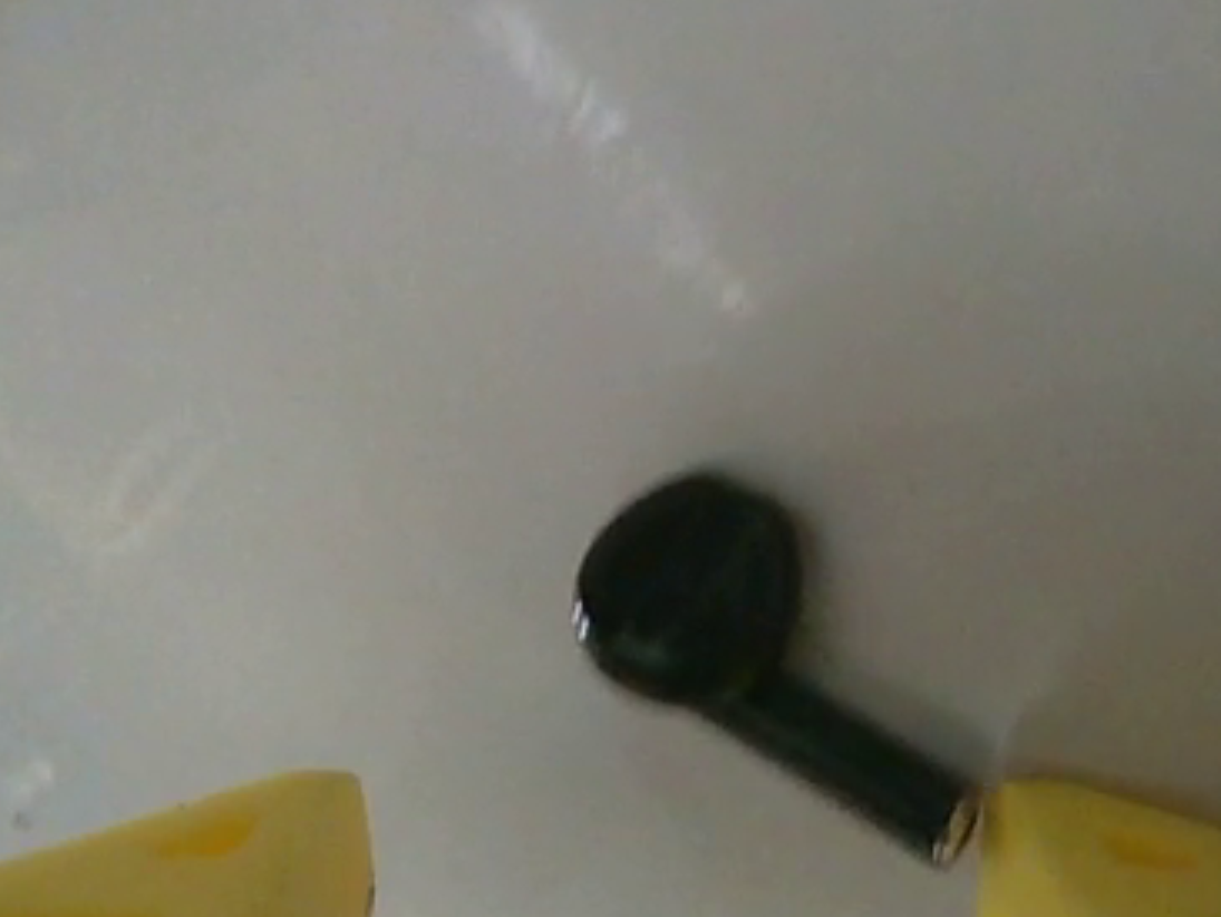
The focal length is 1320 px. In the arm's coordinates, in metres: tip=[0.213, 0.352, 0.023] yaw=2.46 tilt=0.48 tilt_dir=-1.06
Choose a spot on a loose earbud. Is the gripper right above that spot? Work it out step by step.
Loose earbud: at (714, 617)
Spot straight below the gripper: (728, 765)
Gap right in the picture ≈ 0.003 m
Gap up in the picture ≈ 0.018 m
Picture right, in the arm's axes = (cos(yaw), sin(yaw)) = (cos(2.46), sin(2.46)) = (-0.777, 0.630)
Picture up, in the arm's axes = (-sin(yaw), cos(yaw)) = (-0.630, -0.777)
Move = gap right * picture right + gap up * picture up = 0.003 * (-0.777, 0.630) + 0.018 * (-0.630, -0.777) = (-0.014, -0.012) m
Target = tip + move = (0.213, 0.352) + (-0.014, -0.012) = (0.199, 0.340) m
Length of the move = sqrt((-0.014)^2 + (-0.012)^2) = 0.018 m
Lined up (within 0.02 m)? 0.018 < 0.02, so yes
